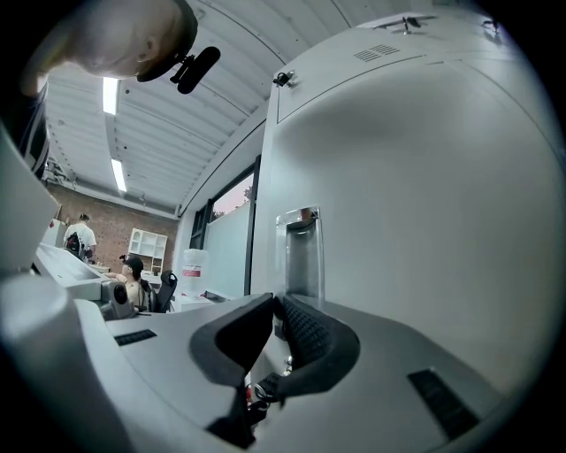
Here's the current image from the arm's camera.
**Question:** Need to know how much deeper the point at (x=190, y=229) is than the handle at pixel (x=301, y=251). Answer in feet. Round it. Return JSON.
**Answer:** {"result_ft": 10}

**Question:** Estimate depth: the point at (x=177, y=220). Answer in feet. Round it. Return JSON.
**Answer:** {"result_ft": 12}

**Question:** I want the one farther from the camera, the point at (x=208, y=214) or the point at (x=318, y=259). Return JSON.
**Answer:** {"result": "point at (x=208, y=214)"}

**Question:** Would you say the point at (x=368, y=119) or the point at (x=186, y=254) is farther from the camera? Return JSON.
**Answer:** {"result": "point at (x=186, y=254)"}

